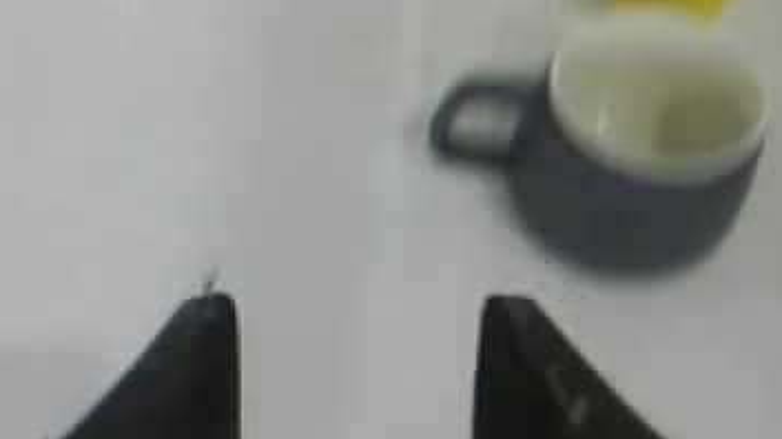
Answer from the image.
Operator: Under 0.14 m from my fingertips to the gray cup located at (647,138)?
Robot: No
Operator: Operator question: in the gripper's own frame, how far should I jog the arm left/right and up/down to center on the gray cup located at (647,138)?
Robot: Right 0.123 m, then down 0.103 m
